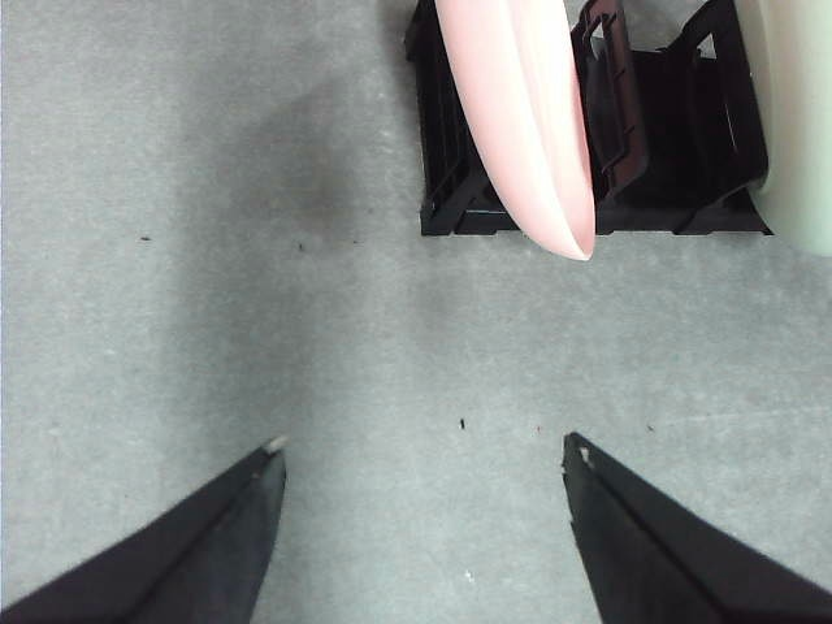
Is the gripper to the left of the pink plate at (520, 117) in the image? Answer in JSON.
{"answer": true}

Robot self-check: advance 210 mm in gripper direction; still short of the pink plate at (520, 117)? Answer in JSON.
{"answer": false}

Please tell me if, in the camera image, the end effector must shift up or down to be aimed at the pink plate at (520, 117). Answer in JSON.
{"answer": "up"}

